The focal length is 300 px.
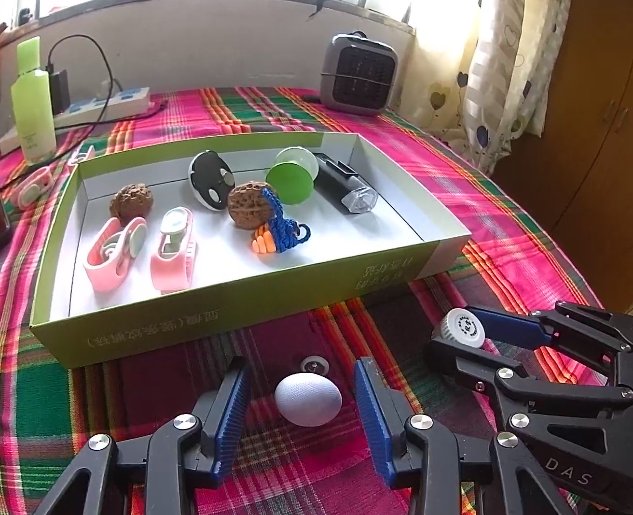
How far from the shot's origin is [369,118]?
1.493 ft

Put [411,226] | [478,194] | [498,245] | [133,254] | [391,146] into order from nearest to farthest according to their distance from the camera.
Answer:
[133,254], [411,226], [498,245], [478,194], [391,146]

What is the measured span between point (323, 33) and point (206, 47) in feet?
0.82

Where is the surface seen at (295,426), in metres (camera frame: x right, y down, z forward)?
(-0.008, 0.069, 0.107)

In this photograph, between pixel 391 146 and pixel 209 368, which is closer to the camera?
pixel 209 368

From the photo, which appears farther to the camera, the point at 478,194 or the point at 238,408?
the point at 478,194

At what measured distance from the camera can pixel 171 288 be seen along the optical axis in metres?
0.13

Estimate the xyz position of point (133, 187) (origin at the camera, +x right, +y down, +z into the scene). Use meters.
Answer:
(-0.114, -0.047, 0.159)

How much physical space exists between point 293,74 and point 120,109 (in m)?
0.39

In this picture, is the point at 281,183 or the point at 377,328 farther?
the point at 281,183

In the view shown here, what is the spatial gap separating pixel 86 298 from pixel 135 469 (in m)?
0.10

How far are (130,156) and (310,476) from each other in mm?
223

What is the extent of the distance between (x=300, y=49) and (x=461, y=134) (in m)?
0.46

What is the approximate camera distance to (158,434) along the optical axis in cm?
6.3

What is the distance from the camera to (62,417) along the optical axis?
7.9 centimetres

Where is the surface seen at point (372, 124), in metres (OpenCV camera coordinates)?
(0.087, -0.205, 0.422)

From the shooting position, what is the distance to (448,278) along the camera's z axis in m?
0.19

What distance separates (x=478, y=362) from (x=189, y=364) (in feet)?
0.43

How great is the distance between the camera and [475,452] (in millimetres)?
61

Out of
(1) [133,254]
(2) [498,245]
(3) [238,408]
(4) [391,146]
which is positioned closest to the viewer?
(3) [238,408]

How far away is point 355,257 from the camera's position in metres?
0.13

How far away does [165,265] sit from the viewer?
125mm

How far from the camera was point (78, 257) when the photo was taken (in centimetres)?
13.8
